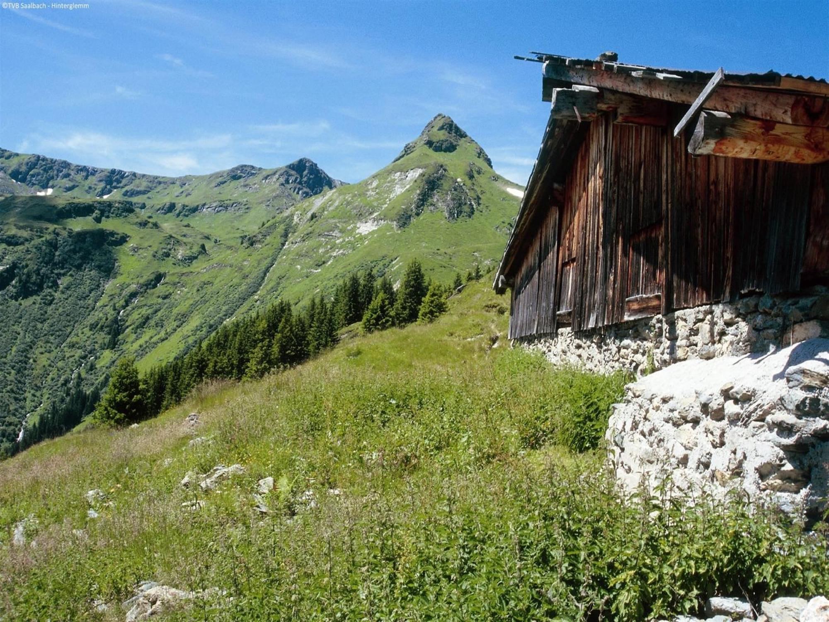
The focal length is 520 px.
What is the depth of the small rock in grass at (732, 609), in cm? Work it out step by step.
Edges: (705, 606), (753, 610)
True size ≈ 33.7 cm
Size in the image = √((753 - 705)² + (610 - 606)²) = 48 px
Depth = focal length · true size / size in the image = 520 · 33.7 / 48 = 365.1 cm
